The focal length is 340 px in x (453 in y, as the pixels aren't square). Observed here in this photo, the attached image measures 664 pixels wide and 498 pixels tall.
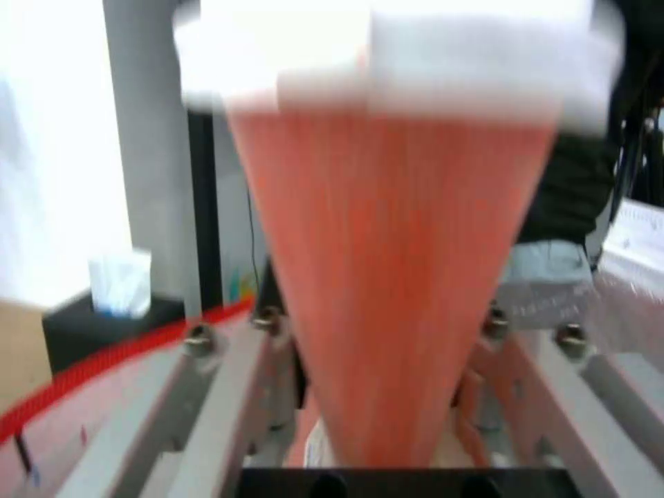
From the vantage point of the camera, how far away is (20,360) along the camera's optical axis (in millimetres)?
642

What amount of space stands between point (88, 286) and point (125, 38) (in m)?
0.41

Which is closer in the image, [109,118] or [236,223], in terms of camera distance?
[109,118]

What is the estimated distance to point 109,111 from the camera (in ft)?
2.12

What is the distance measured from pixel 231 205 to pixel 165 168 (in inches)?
10.28

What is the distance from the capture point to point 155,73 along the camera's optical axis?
0.73 m

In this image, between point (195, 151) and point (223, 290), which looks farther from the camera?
point (223, 290)

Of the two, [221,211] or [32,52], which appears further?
[221,211]

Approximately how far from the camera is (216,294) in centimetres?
84.9

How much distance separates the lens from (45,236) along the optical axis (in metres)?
0.76

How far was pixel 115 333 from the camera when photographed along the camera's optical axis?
21.72 inches

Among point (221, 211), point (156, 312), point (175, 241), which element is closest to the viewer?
point (156, 312)

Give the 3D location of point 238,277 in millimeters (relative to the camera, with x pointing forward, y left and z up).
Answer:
(1083, 307, -70)

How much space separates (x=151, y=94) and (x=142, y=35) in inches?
3.39

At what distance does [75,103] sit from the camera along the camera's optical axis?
66.1 centimetres

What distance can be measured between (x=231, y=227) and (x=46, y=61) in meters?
0.50

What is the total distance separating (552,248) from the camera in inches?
33.03

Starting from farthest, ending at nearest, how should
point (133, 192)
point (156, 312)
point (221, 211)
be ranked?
point (221, 211) → point (133, 192) → point (156, 312)

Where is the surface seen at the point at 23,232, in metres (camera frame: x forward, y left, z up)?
(0.774, 0.720, 0.027)

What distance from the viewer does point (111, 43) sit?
62.6cm

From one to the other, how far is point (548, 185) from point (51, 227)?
115.4 cm

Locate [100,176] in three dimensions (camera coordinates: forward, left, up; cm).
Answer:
(68.4, 47.7, 11.0)

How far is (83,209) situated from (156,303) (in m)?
0.26
